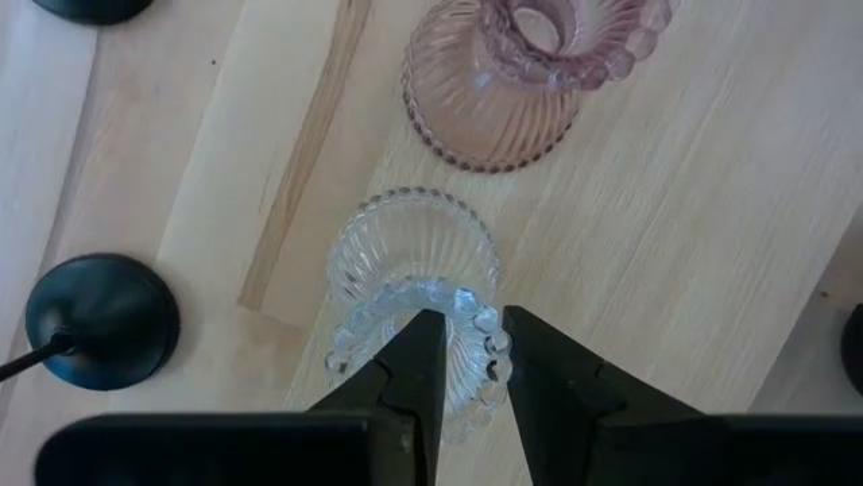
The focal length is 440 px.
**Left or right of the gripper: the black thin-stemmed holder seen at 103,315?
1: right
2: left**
2: left

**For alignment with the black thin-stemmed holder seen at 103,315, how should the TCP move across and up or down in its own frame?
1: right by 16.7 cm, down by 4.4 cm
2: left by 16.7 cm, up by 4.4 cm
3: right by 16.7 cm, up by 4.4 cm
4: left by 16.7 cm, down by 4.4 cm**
4: left by 16.7 cm, down by 4.4 cm

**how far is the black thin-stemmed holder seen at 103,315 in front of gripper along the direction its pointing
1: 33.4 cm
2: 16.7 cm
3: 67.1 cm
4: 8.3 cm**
4: 8.3 cm

